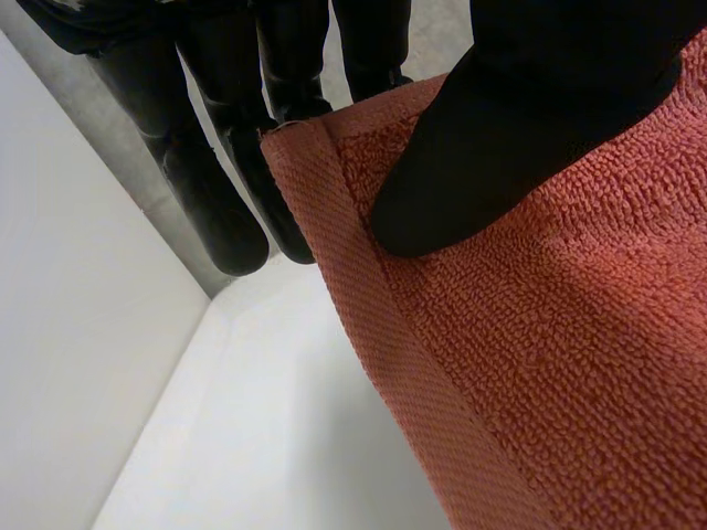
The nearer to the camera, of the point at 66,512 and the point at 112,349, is the point at 66,512.
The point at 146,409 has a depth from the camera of 35.8 cm.
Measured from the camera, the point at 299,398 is 25.7 cm away.
